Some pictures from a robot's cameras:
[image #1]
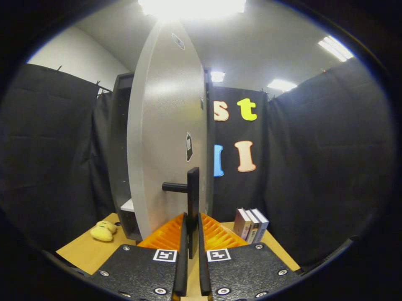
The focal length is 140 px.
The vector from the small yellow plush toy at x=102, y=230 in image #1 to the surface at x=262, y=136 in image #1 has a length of 139 cm.
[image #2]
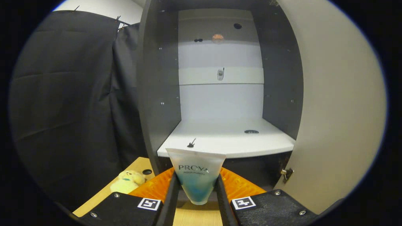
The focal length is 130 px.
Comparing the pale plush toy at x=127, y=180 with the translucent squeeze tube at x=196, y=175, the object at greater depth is the pale plush toy.
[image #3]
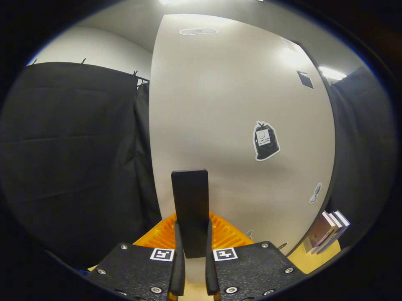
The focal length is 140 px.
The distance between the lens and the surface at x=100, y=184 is 73 cm.
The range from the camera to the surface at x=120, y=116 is 94 cm.
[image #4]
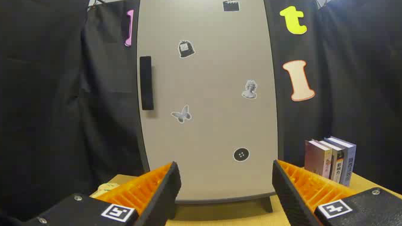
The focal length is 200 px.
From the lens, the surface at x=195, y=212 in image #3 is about 13 cm away.
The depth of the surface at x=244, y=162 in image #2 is 45 cm.
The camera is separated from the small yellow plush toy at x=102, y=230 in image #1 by 46 cm.
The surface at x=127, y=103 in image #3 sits 101 cm from the camera.
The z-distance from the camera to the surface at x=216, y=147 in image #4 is 46 cm.
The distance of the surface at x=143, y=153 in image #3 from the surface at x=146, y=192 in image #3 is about 36 cm.
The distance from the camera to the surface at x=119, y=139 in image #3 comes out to 94 cm.
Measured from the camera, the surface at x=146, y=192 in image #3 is 99 cm away.
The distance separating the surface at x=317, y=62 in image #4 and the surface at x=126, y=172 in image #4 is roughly 146 cm.
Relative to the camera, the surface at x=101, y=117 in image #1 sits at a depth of 91 cm.
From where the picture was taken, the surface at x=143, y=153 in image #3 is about 101 cm away.
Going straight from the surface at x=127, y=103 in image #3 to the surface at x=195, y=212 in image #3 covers 121 cm.
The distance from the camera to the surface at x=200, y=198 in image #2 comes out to 12 cm.
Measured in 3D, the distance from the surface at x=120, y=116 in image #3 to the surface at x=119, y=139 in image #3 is 22 cm.
